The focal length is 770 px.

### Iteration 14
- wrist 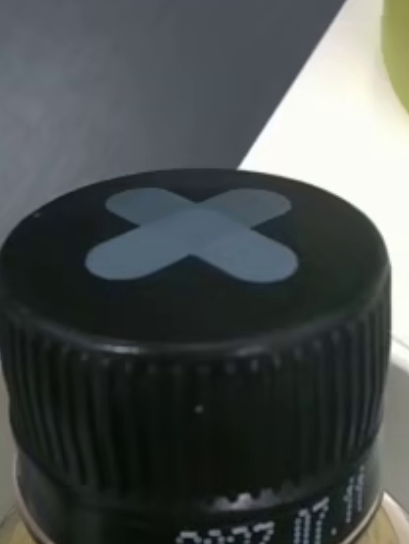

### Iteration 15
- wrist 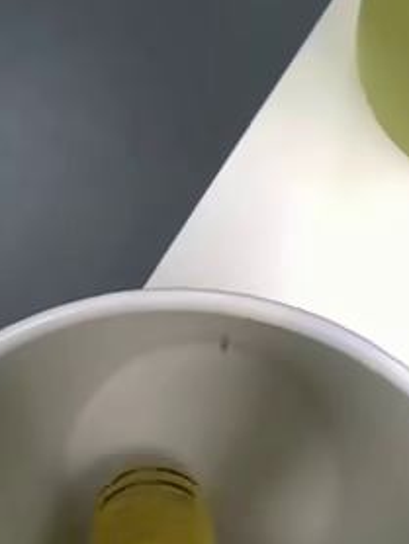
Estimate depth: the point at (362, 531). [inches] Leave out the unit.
14.6
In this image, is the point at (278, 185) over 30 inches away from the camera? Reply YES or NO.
NO.
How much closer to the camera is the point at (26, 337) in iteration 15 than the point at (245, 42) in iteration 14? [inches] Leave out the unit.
32.0
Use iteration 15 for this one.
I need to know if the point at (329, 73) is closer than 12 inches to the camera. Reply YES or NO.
NO.
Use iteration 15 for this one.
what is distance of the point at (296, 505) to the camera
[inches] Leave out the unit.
16.6
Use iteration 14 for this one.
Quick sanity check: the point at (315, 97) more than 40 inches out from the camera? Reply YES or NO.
NO.
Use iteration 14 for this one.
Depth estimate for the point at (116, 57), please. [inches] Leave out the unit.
41.2
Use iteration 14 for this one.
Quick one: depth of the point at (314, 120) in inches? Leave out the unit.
17.2
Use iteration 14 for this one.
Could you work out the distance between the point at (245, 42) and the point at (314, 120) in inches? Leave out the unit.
24.3
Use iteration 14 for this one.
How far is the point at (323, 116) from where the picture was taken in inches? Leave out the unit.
17.2
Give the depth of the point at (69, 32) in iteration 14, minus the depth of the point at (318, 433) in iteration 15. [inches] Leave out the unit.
25.4
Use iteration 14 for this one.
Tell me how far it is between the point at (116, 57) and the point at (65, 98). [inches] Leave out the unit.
3.4
